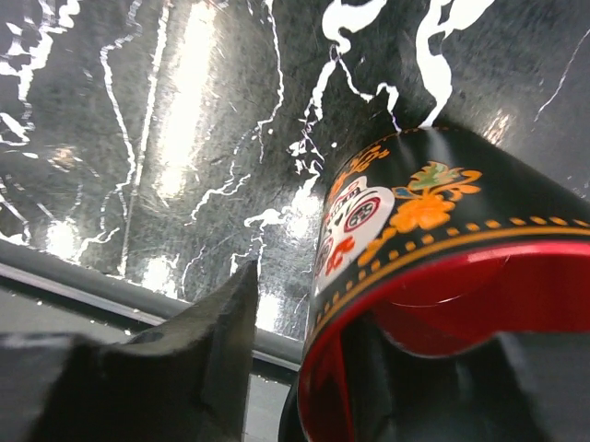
1. Less than 9 in from the camera: is that where the mug @ <433, 203> is?
1: Yes
2: No
1
2. Of the two, pixel <530, 118> and pixel <50, 122>, which one is farther back?
1: pixel <50, 122>
2: pixel <530, 118>
1
3. How much more remote from the camera is pixel <157, 255> than pixel <489, 217>?
1: 3.1 in
2: 5.2 in
3: 1.9 in
2
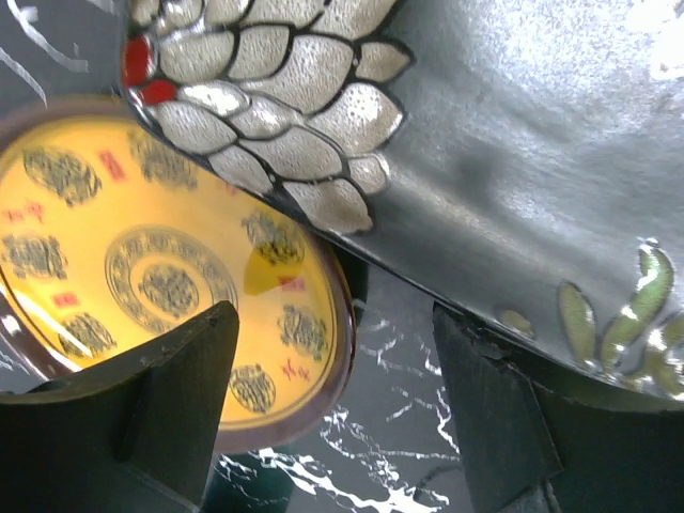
4. Less than 10 in from the camera: is that where the yellow round plate @ <139, 267> is?
1: Yes
2: No
1
5. Of the two, pixel <109, 214> and pixel <306, 442>, which one is farther back?
1: pixel <306, 442>
2: pixel <109, 214>
1
6. How much more remote from the camera is pixel <316, 465> than pixel <91, 421>?
1: 5.8 in
2: 3.2 in
3: 10.4 in
4: 1.8 in
1
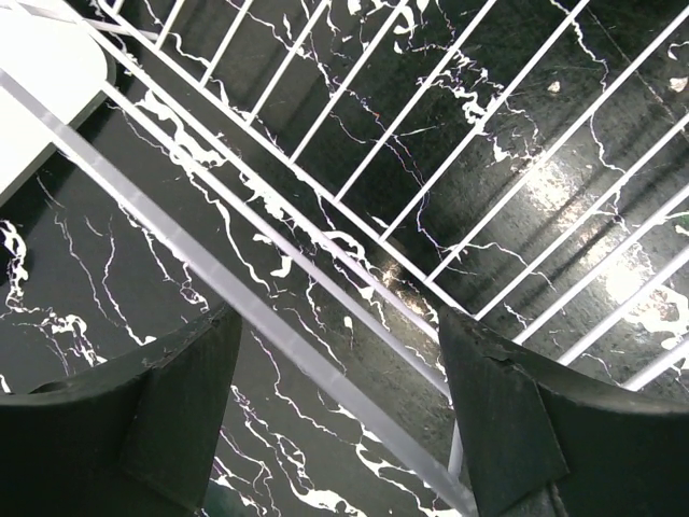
7. Less than 7 in from the camera: is that where pixel <299, 379> is?
1: Yes
2: No
2
8. Of the two, pixel <144, 463> and pixel <117, 63>, which one is farther back?
1: pixel <144, 463>
2: pixel <117, 63>
2
